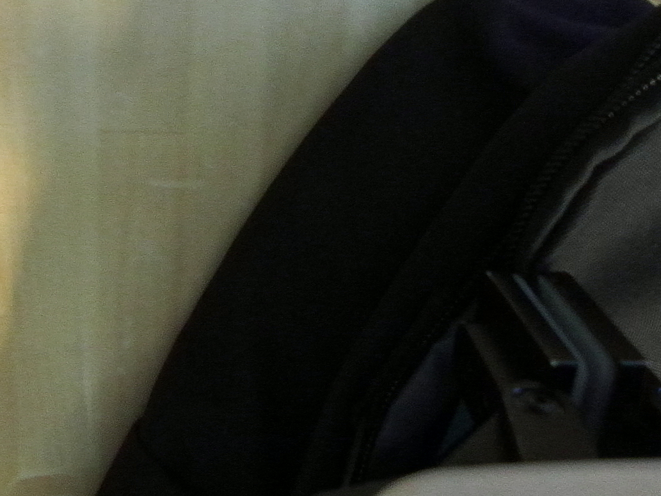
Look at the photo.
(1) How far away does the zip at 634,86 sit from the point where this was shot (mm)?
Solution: 172 millimeters
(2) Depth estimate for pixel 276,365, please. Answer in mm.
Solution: 211 millimeters
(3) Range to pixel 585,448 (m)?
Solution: 0.108 meters
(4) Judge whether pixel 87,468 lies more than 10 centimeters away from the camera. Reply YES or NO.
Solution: YES
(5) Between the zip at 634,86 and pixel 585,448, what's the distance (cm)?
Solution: 10.0 centimeters
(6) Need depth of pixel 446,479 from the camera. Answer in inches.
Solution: 3.2 inches
